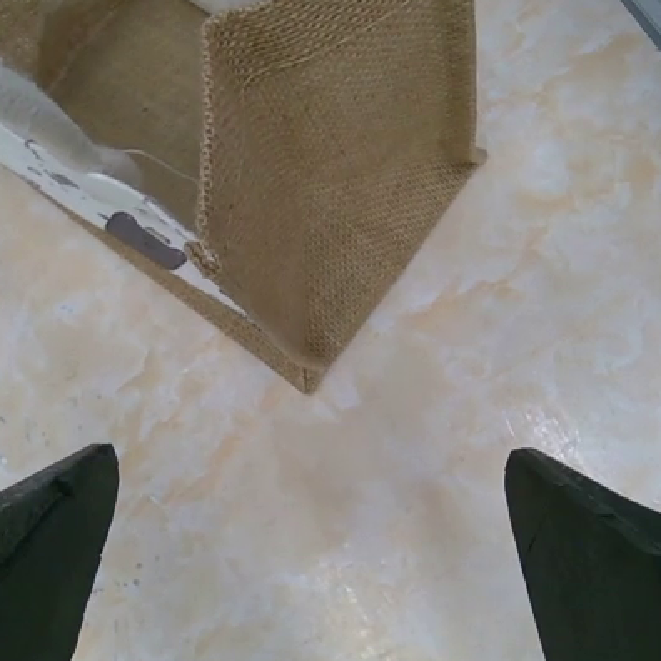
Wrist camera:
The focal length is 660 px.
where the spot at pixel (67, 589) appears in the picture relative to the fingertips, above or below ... below
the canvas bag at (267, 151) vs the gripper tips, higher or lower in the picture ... higher
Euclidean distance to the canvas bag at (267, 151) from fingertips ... 3.9 inches
